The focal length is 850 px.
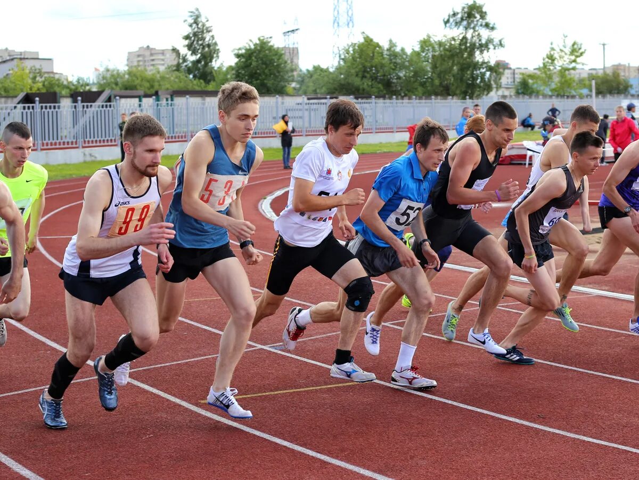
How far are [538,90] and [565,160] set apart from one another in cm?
6364

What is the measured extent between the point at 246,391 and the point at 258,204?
13057 millimetres

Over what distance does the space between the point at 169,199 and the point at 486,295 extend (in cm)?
1409

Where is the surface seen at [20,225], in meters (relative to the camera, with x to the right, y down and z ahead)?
(-1.80, -0.09, 5.21)

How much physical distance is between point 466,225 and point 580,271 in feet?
5.29

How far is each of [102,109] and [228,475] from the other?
96.6 feet

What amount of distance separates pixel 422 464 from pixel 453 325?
2.91 metres

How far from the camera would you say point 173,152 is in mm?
34349

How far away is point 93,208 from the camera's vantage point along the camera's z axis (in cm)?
481

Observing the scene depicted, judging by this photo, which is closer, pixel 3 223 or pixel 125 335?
pixel 125 335

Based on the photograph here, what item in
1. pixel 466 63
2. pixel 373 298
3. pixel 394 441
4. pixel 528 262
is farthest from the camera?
pixel 466 63

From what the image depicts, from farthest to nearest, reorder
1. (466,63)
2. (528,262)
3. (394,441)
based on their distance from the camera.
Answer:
(466,63), (528,262), (394,441)

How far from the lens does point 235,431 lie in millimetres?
5161

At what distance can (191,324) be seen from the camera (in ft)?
26.6

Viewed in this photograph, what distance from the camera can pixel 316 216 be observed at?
19.4ft

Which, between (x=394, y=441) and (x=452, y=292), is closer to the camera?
(x=394, y=441)

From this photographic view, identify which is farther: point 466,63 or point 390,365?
point 466,63

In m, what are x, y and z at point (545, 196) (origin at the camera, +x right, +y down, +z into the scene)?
(1.67, -0.33, 6.29)

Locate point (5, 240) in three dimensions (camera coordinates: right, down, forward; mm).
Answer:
(-2063, 2, 5689)

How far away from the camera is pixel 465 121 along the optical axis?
66.8 feet

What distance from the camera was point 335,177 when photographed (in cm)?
586

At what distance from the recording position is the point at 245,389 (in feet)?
19.9

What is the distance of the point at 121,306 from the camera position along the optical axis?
16.7ft
